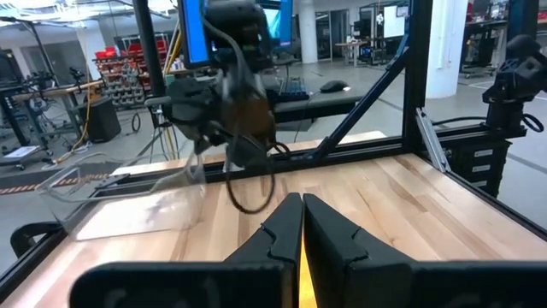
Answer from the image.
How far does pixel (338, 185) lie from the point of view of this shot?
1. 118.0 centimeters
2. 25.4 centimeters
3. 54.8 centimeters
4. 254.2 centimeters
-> 3
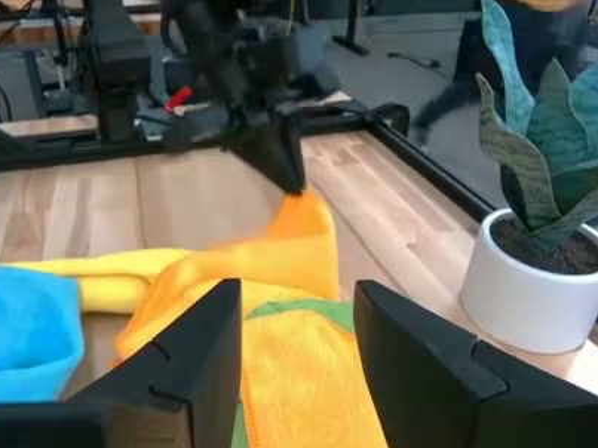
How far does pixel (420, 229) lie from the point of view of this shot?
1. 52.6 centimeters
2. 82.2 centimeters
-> 1
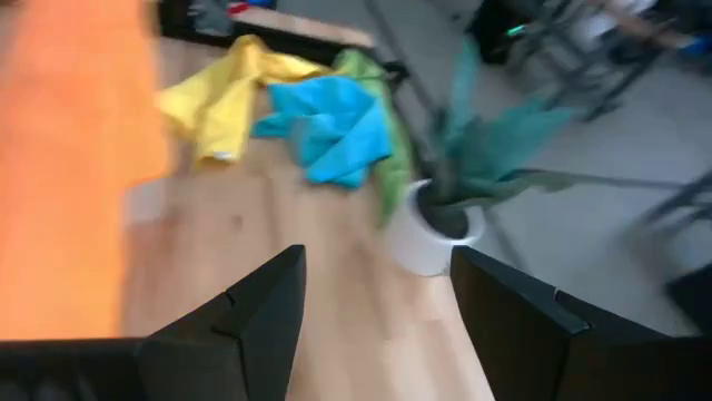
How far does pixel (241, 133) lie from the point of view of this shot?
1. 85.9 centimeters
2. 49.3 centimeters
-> 2
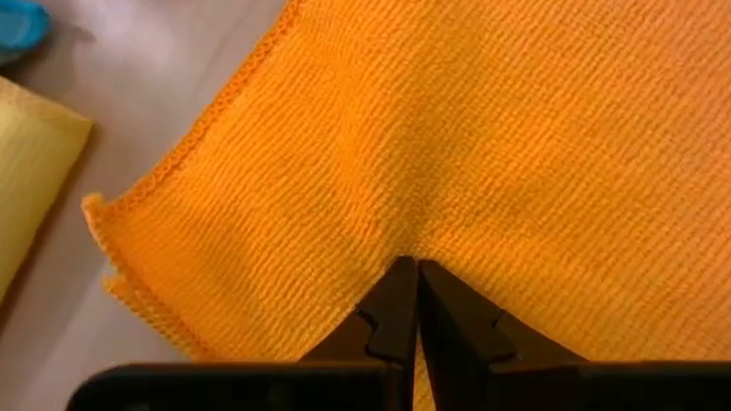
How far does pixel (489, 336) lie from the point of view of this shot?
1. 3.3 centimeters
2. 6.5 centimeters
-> 2
